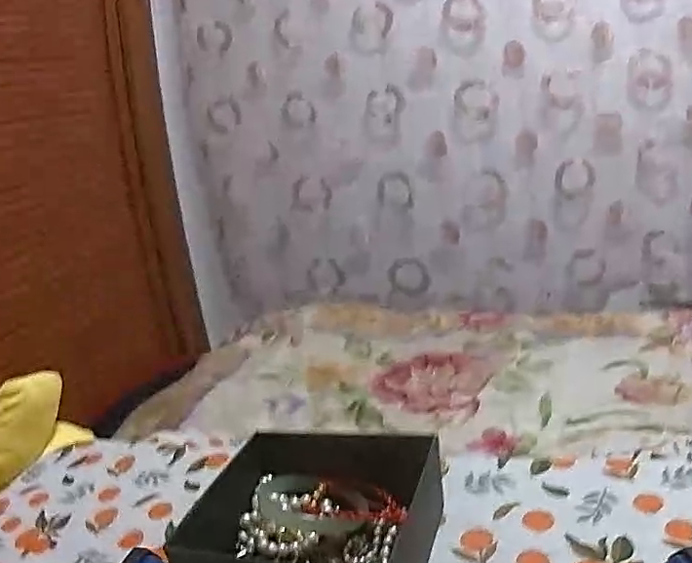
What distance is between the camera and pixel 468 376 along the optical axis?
121.7 centimetres

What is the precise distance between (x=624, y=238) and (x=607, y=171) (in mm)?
252

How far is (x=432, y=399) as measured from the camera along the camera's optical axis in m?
1.15

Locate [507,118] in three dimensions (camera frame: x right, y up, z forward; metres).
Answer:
(0.553, 0.593, 2.033)

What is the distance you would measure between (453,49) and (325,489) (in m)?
1.95

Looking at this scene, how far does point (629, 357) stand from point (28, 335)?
123.1cm

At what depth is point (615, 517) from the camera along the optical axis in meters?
0.33

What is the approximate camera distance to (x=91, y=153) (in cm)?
126.2

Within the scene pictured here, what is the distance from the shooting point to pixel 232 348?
1469 mm

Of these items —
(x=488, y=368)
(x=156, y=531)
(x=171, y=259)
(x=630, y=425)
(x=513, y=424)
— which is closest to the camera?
(x=156, y=531)

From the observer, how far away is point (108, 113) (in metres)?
1.32

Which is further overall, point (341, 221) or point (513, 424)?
point (341, 221)

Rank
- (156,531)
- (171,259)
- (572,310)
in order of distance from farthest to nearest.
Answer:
(572,310) > (171,259) > (156,531)

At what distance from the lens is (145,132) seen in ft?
4.79

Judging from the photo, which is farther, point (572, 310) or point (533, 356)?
point (572, 310)

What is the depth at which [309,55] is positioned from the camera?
7.141ft

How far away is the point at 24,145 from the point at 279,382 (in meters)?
0.74

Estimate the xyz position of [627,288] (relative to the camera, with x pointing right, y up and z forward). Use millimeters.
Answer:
(1024, 1, 2038)

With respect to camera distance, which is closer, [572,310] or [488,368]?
[488,368]

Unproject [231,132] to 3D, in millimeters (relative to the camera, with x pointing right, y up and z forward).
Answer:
(-465, 610, 2355)

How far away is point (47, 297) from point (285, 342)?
585 mm

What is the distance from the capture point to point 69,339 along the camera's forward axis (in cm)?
115.9

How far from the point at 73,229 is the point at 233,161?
1.25m
